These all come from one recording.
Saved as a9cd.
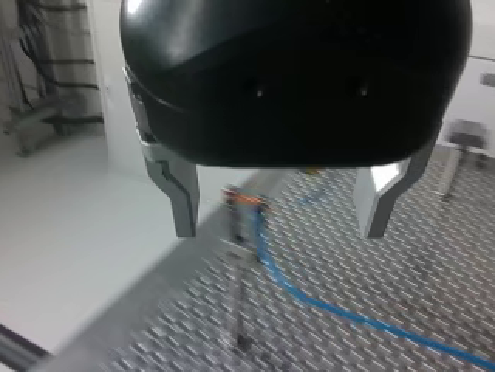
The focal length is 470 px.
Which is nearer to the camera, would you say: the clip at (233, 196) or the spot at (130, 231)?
The clip at (233, 196).

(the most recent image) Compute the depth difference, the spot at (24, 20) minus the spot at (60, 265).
Approximately 0.40 metres.

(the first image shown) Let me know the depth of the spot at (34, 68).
Approximately 2.04 metres.

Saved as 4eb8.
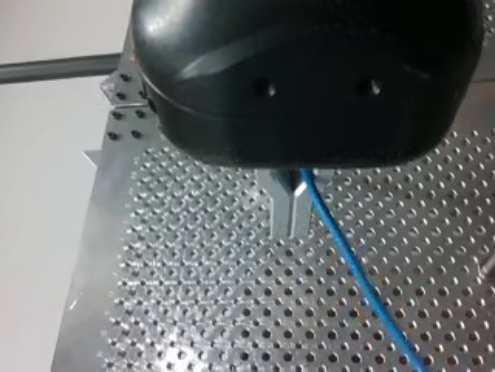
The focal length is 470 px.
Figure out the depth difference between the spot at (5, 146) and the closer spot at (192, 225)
Approximately 1.05 metres.

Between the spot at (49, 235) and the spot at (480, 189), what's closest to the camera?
The spot at (480, 189).

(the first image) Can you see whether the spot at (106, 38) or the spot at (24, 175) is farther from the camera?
The spot at (24, 175).

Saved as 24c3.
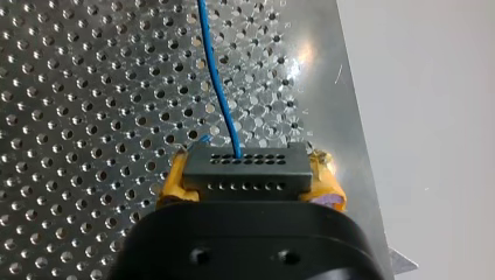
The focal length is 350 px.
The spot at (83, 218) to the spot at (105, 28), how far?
Approximately 0.16 metres.

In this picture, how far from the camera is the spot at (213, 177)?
Approximately 0.12 metres.

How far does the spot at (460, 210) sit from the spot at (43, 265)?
Approximately 0.38 metres.

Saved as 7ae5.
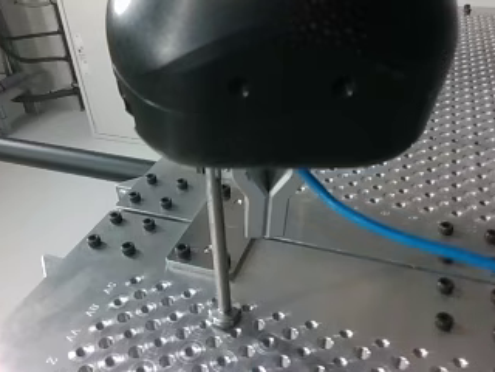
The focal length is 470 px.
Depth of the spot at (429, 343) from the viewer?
Approximately 0.27 metres.

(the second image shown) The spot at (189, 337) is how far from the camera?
Approximately 0.45 metres.

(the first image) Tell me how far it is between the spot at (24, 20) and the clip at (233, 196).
Approximately 1.91 metres.

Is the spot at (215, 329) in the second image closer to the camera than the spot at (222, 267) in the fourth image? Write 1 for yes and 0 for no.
0

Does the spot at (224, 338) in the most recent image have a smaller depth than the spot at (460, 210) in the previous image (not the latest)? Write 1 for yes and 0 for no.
1

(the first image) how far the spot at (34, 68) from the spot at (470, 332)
Approximately 2.05 metres.

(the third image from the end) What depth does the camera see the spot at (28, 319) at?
Approximately 1.25 metres.

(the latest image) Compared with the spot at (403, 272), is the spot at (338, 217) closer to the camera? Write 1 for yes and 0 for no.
0

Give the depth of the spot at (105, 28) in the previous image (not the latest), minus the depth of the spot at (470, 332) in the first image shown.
-0.16 metres.

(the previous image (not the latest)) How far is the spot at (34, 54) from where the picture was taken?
Approximately 0.29 metres.

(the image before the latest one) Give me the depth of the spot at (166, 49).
Approximately 0.30 metres.

